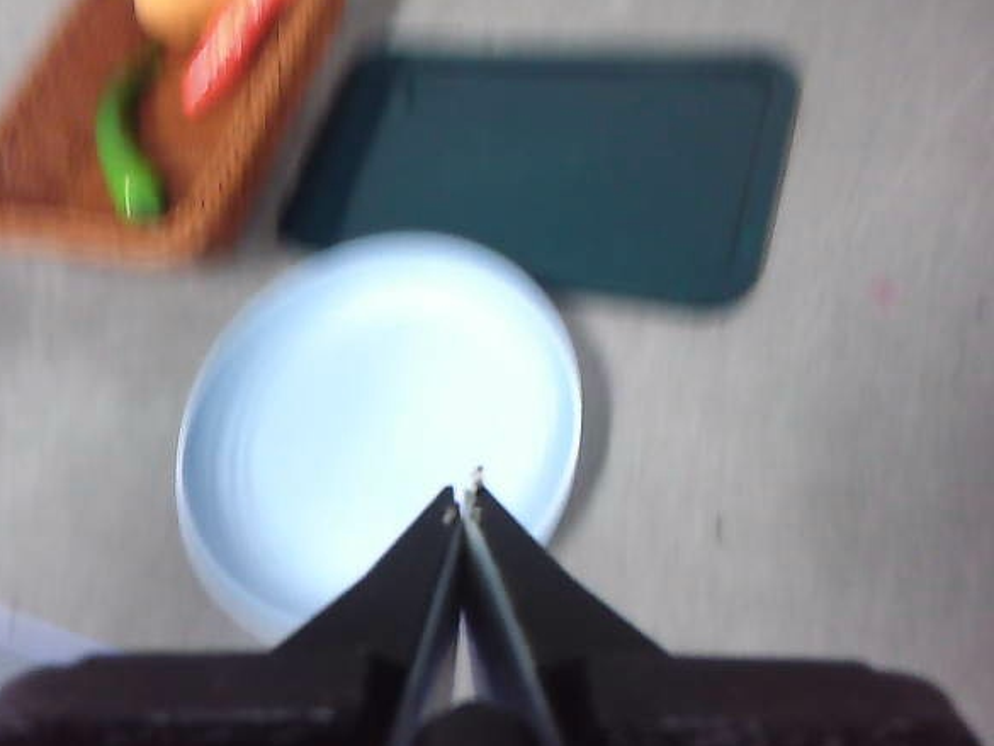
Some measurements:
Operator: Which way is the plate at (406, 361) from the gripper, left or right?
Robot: left
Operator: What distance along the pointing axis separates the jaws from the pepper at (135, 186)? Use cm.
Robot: 35.9 centimeters
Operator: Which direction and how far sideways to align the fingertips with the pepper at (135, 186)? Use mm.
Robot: left by 195 millimeters
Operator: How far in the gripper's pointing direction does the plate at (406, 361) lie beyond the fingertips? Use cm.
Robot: 26.4 centimeters
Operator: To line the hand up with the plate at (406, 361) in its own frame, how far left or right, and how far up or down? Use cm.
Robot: left by 3.0 centimeters, down by 7.3 centimeters
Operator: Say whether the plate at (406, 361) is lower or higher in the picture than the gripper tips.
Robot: higher
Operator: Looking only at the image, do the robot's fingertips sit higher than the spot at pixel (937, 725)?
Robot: yes
